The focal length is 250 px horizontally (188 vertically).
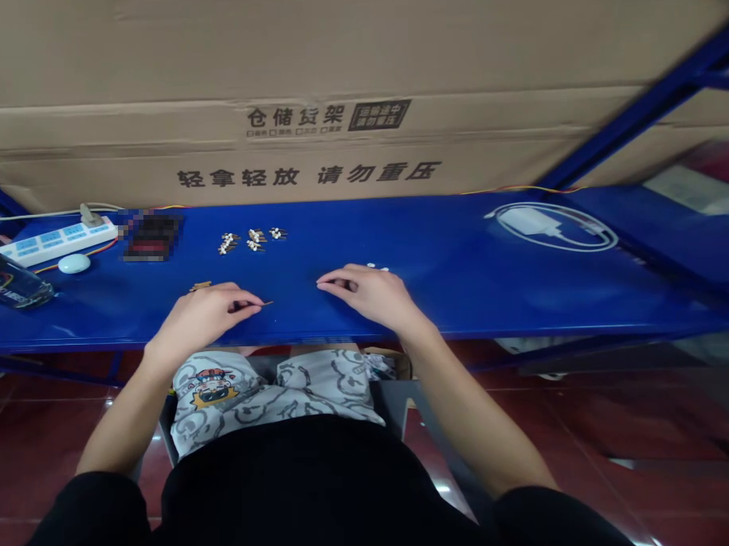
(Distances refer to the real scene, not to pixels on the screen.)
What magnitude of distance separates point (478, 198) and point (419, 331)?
47.4cm

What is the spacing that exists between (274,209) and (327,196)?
0.378ft

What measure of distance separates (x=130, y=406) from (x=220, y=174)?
19.41 inches

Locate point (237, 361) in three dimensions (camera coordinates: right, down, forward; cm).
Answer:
(-26.3, 26.5, 50.5)

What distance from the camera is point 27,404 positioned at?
53.1cm

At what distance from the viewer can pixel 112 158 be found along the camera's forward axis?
1.011ft

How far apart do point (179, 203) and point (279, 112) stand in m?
0.281

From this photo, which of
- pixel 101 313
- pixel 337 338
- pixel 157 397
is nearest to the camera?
pixel 157 397

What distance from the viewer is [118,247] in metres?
0.329

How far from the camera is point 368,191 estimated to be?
1.938 feet

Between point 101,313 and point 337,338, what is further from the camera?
point 337,338

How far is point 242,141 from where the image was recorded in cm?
37.2

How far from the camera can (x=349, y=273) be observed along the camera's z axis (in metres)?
0.369

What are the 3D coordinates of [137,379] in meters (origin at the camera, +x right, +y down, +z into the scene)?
(-0.229, 0.155, 0.199)

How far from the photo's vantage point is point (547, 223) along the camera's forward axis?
61.3 centimetres

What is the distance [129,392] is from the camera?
19.4cm

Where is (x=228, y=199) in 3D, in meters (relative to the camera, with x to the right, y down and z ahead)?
(-0.266, -0.208, 0.475)

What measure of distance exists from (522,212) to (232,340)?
0.632 meters

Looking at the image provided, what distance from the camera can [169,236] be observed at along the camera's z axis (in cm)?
38.5

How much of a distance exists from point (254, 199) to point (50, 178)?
389mm

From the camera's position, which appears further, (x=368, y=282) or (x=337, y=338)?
(x=337, y=338)

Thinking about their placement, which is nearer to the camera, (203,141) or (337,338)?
(203,141)

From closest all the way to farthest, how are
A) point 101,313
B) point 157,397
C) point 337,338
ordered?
1. point 157,397
2. point 101,313
3. point 337,338
